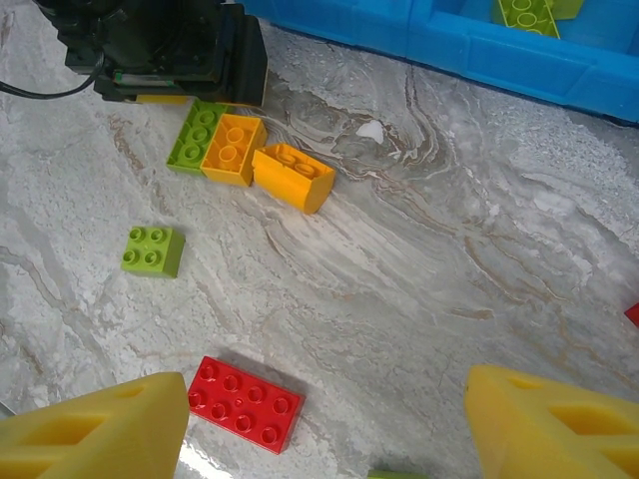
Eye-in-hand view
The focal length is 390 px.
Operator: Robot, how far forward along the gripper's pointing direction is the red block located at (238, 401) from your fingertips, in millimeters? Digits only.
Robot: 91
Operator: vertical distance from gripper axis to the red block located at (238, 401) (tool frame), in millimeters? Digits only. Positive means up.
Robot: -105
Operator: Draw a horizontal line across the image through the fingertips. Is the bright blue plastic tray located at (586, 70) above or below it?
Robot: above
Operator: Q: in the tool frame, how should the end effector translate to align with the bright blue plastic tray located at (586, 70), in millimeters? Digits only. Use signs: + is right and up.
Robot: [153, 66]
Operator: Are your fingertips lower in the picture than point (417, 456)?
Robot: no
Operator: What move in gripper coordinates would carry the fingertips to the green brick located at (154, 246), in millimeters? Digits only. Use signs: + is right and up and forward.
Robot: [-113, -45, 167]
